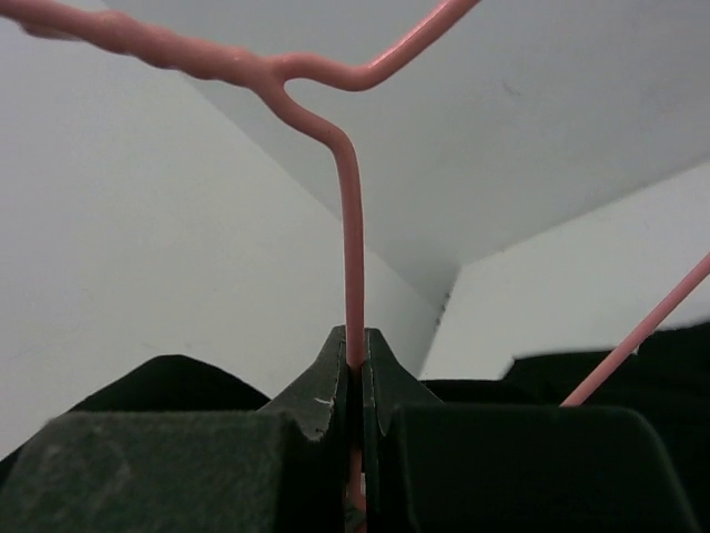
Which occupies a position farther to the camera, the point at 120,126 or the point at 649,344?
the point at 120,126

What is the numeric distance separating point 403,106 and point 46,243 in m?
0.481

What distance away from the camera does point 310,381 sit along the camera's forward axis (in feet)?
0.315

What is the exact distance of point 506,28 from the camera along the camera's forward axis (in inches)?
18.64

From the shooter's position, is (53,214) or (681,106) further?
(53,214)

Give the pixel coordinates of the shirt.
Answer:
(168, 379)

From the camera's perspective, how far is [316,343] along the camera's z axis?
2.262ft

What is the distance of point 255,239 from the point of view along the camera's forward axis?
0.688m

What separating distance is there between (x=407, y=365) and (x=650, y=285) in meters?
0.432

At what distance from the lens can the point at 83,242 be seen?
0.543 metres

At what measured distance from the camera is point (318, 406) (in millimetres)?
81

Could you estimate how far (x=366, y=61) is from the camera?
56.7 cm

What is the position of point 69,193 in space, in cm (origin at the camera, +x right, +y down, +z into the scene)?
(-37.1, -9.6, 55.0)

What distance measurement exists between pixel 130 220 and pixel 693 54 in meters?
0.672

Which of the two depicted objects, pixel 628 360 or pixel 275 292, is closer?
pixel 628 360

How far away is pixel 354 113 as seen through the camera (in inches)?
24.89

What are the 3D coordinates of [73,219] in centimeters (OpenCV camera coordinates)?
(-36.1, -6.3, 54.5)

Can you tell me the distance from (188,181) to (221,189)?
51 mm
